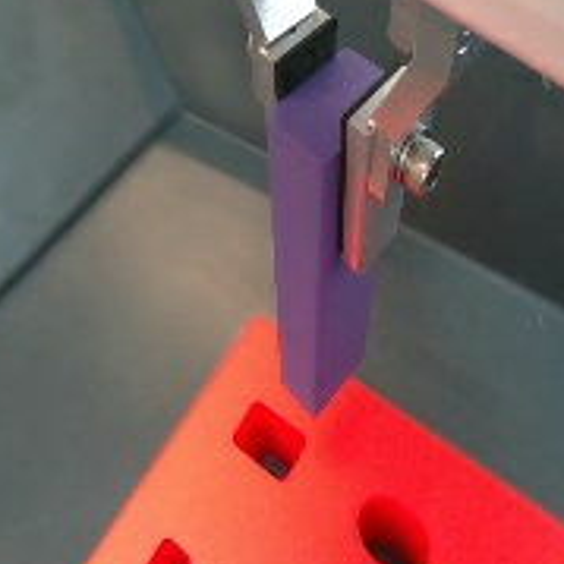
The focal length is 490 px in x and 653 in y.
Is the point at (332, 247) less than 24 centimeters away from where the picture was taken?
yes
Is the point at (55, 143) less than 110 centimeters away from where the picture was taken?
yes
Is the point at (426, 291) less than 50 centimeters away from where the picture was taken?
yes
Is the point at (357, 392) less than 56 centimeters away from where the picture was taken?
yes
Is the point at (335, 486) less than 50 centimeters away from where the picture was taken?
yes
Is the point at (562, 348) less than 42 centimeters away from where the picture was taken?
yes
